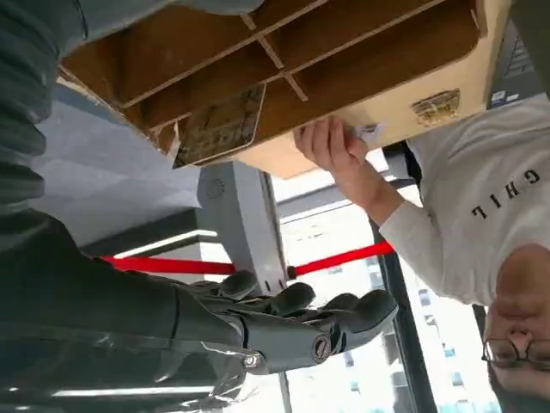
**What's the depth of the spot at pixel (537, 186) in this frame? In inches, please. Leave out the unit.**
29.4

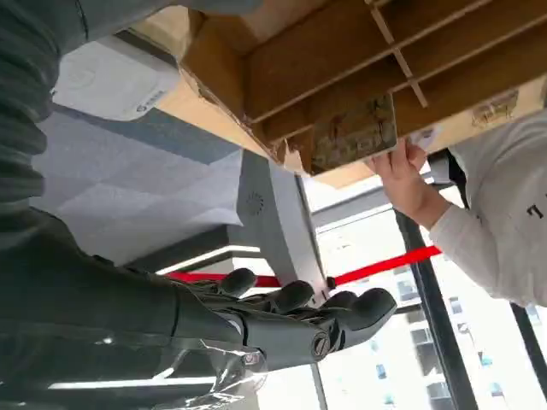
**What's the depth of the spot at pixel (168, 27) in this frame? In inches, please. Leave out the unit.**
12.3

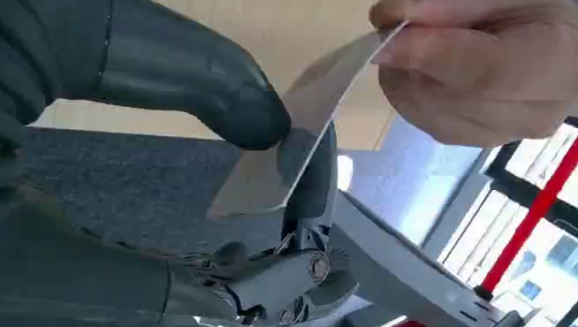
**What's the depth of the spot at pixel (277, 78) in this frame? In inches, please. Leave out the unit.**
17.3

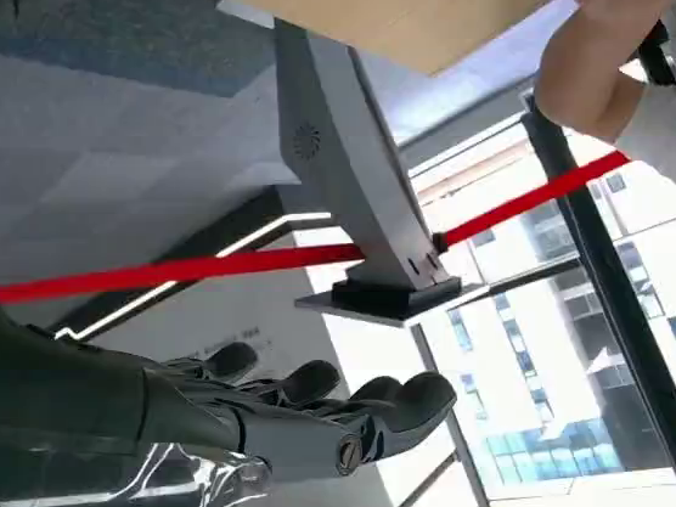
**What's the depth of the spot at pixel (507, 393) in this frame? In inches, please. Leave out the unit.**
142.7

